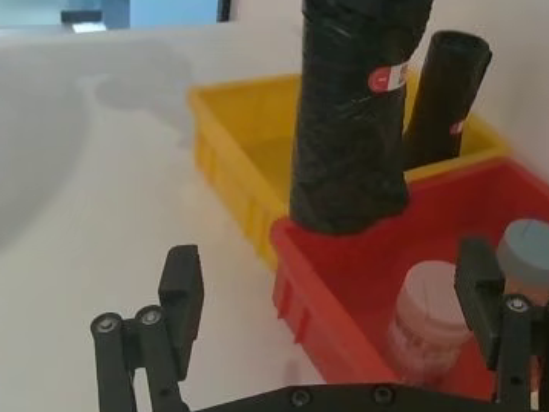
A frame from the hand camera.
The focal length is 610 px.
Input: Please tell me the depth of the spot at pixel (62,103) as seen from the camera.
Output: In camera coordinates, the spot at pixel (62,103) has a depth of 23.5 inches.
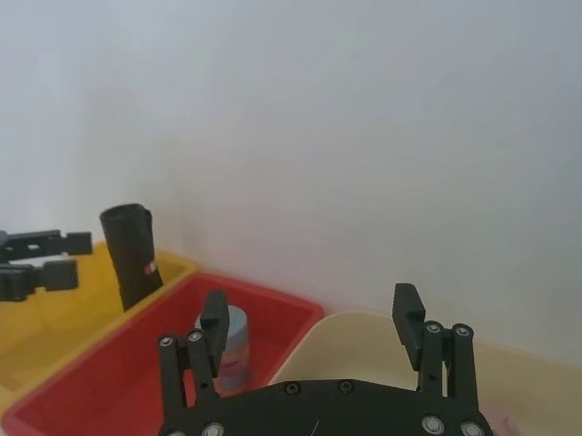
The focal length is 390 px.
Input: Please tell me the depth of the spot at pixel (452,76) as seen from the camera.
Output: In camera coordinates, the spot at pixel (452,76) has a depth of 11.4 inches.
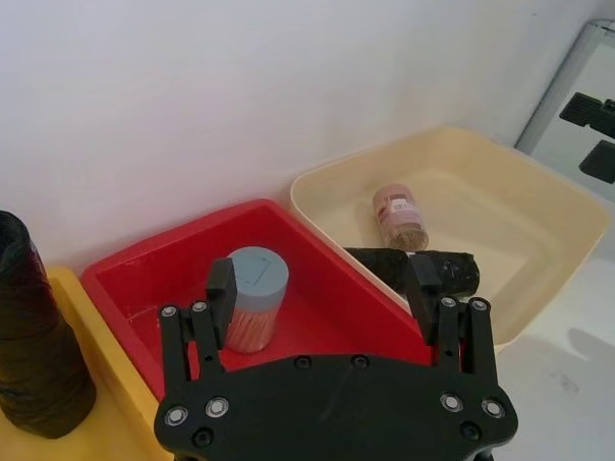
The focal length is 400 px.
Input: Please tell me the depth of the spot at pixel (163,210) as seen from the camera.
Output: In camera coordinates, the spot at pixel (163,210) has a depth of 13.0 inches.
